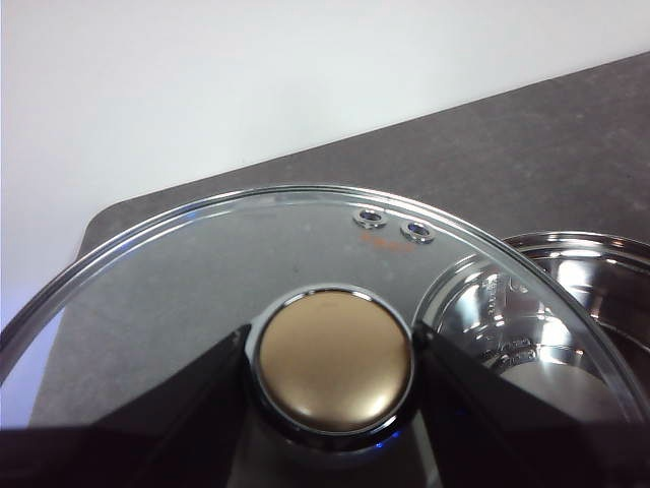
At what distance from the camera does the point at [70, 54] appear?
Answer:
26.4 inches
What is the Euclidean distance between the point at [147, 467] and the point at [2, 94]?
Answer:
32.2 inches
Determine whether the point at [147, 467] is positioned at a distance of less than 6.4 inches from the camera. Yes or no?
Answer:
yes
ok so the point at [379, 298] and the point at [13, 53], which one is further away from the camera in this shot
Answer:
the point at [13, 53]
